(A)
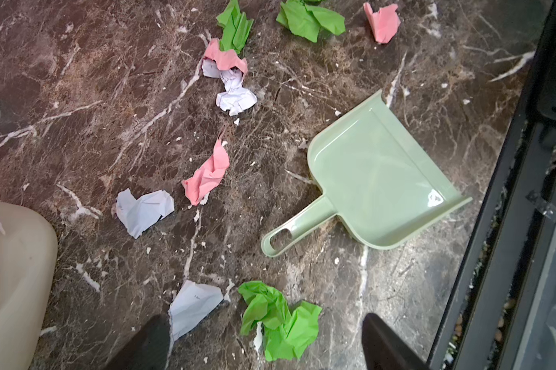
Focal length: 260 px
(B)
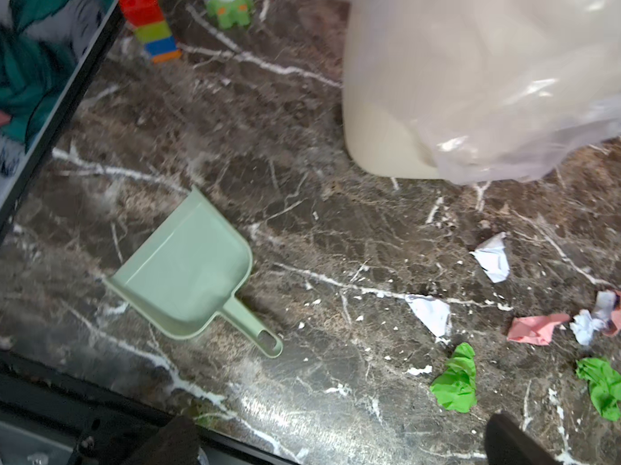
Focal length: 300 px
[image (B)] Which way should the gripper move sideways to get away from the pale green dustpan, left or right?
right

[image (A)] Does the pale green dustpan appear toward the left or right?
right

